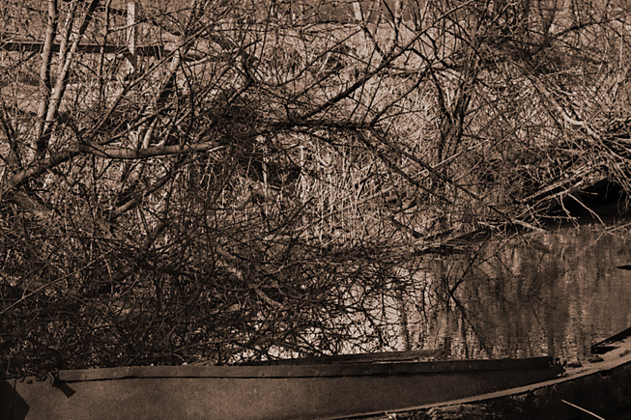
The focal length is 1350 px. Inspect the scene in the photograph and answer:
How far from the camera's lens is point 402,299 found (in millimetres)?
9919

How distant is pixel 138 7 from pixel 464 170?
15.9ft

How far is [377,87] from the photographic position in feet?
30.7

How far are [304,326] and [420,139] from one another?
4.55 metres

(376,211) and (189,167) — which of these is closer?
(189,167)

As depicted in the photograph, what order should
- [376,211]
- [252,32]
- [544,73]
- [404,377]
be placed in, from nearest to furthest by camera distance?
[404,377]
[252,32]
[376,211]
[544,73]

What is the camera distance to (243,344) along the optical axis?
7.85 meters

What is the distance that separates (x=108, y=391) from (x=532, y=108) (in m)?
8.15

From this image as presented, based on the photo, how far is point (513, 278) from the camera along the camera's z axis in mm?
13187

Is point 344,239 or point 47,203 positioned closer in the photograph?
point 47,203

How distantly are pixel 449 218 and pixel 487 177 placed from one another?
3.05 feet

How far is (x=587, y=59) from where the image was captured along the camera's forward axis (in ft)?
43.7

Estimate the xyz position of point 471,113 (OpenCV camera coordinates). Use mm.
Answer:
(1455, -897, 12704)

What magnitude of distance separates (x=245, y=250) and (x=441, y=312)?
3789 mm

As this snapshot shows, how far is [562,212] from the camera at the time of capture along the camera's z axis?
54.3 feet

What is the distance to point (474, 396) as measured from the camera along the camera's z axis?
7.07 meters

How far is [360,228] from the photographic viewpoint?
10184 mm

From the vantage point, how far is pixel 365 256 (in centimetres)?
834

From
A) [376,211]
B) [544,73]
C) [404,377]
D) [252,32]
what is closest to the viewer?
[404,377]

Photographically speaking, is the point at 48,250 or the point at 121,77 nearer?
the point at 48,250

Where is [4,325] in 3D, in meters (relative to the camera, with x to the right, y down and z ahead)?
(-1.68, 0.63, 7.34)

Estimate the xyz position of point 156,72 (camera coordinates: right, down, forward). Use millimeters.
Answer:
(-987, -845, 8502)

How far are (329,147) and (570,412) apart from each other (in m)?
4.07
